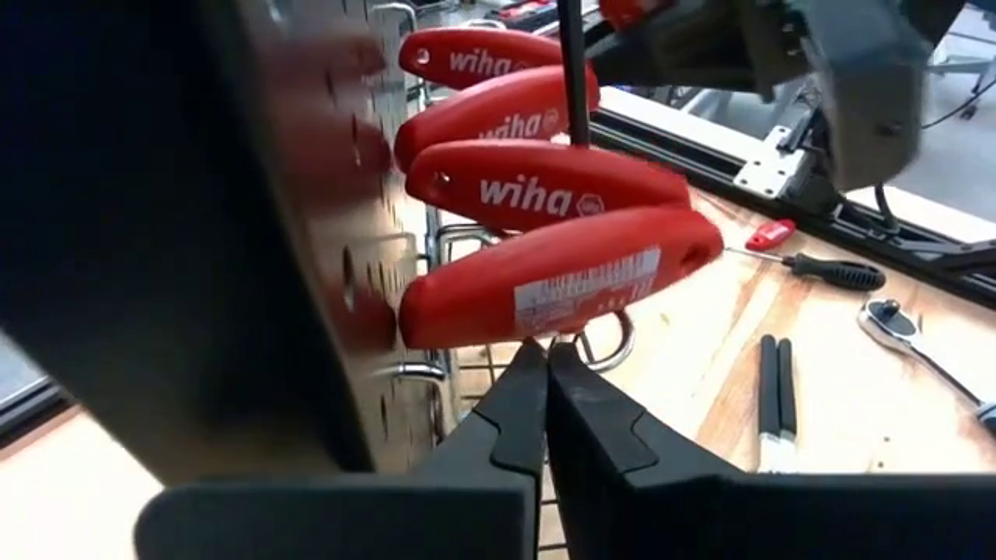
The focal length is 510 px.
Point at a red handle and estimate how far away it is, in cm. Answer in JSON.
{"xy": [562, 274], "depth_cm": 10.7}
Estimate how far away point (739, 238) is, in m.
0.553
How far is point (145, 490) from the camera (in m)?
0.330
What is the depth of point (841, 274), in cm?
49.9
